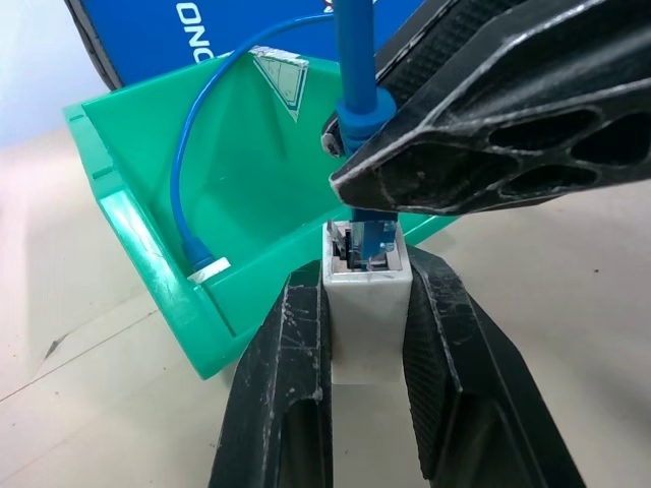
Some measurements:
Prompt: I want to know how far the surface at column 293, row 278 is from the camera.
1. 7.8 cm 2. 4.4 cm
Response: 1.

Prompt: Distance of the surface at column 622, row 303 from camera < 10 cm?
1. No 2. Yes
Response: 1.

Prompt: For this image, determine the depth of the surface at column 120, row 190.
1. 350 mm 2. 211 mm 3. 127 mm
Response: 3.

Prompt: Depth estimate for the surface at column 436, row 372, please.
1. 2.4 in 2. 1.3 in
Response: 1.

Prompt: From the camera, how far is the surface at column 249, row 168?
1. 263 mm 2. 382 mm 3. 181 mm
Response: 1.

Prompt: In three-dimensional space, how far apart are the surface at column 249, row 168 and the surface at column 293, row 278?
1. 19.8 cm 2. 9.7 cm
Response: 1.

